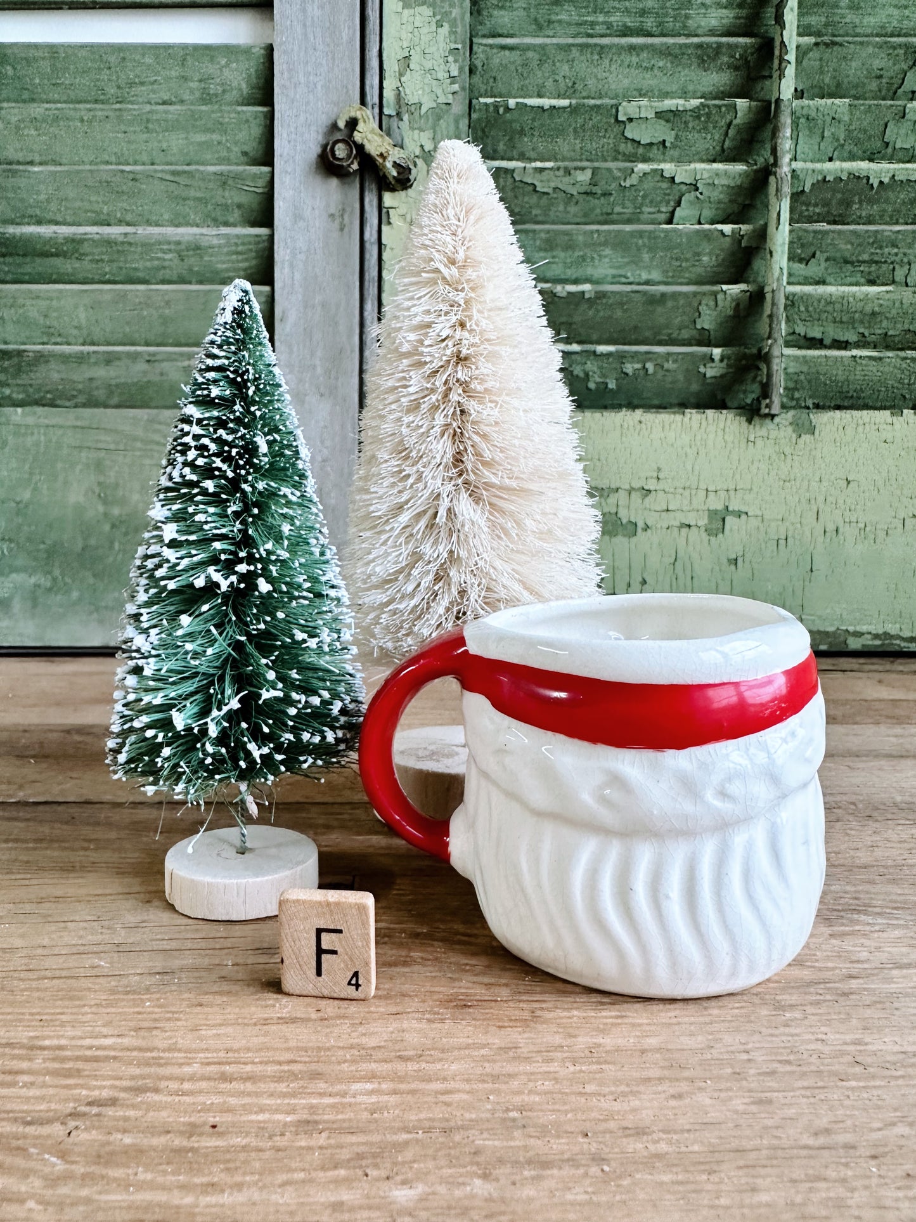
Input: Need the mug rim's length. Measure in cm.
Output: 7.0
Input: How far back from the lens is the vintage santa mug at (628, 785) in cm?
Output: 28.1
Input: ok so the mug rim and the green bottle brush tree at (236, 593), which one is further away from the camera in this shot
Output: green bottle brush tree
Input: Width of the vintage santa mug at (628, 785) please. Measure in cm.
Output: 9.6
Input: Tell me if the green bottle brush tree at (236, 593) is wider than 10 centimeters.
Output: no
